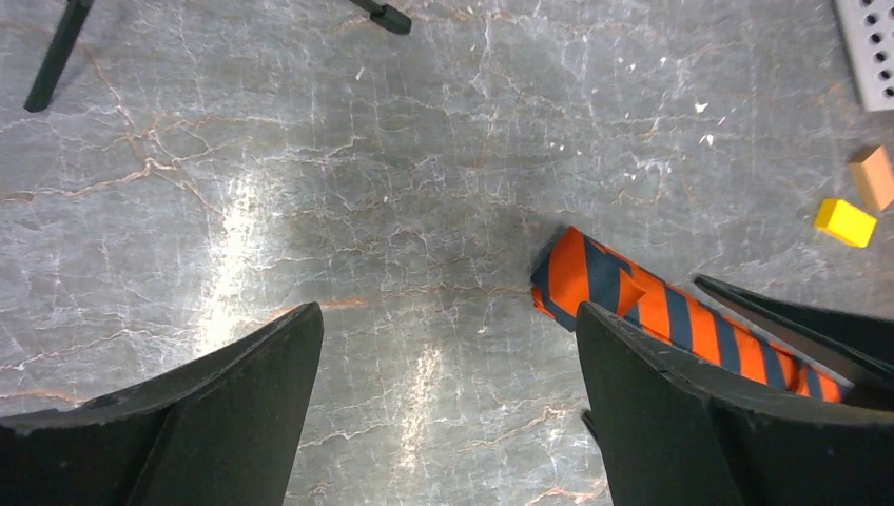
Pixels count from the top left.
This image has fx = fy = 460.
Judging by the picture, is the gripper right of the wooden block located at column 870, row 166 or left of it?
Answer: left
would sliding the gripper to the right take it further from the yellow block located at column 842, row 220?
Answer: no
